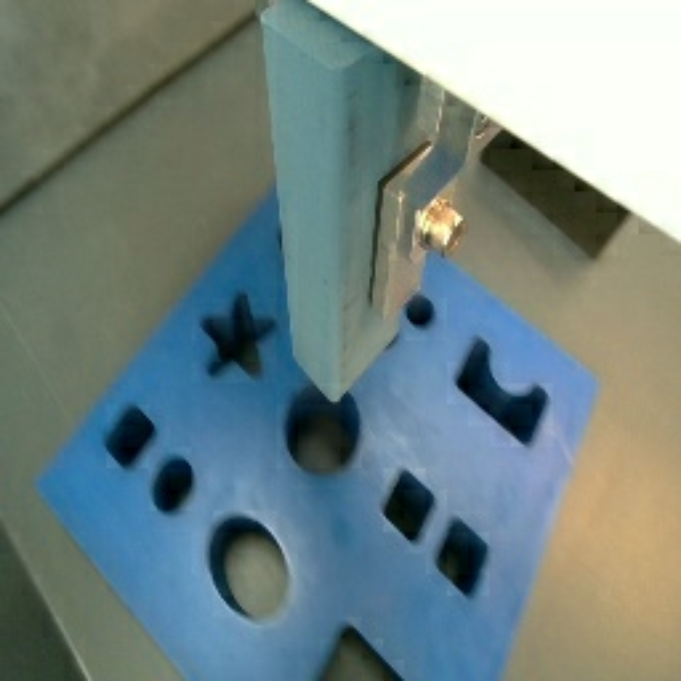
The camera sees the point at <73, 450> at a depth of 22.1 cm.
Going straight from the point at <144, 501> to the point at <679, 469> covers 34.4 cm.
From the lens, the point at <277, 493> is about 21.9 cm away.
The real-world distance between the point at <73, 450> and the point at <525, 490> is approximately 24.5 cm.
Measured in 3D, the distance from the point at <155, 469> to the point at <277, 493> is 6.6 cm.
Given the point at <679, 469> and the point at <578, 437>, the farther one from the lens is the point at <679, 469>.
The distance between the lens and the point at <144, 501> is 21.4 cm.
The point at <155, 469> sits 22.0 cm from the camera.
